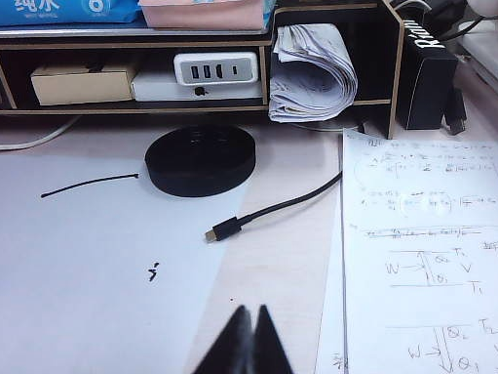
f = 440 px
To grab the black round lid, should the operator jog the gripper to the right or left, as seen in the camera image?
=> Left.
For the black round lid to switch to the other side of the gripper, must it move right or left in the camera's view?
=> Right.
